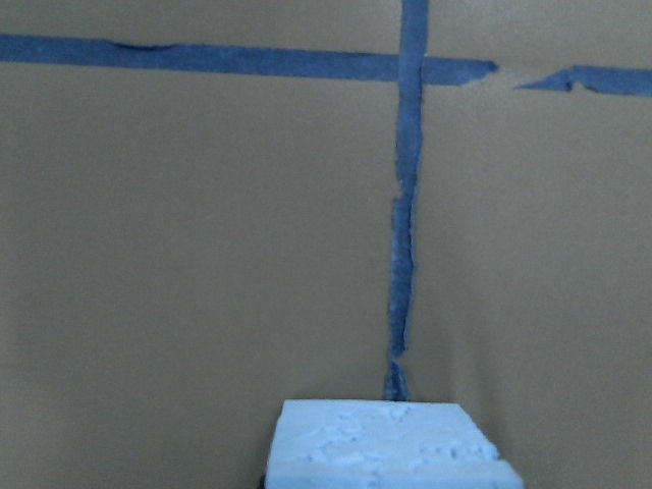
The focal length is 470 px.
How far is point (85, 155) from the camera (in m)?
0.172
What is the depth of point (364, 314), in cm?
17.3
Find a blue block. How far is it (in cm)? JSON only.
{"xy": [331, 443], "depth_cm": 14.1}
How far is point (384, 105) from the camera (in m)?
0.174
